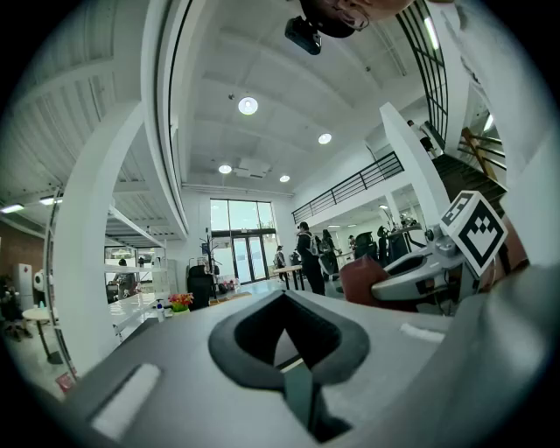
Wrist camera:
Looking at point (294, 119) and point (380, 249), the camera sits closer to point (380, 249).
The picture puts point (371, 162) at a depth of 3.82 m.
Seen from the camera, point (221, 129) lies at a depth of 3.63 m.
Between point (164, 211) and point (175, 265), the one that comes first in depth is point (164, 211).
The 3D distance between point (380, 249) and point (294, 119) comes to 4.50 m.
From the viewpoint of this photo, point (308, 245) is 2.42 m away.
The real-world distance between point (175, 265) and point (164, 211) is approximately 2.60 m.
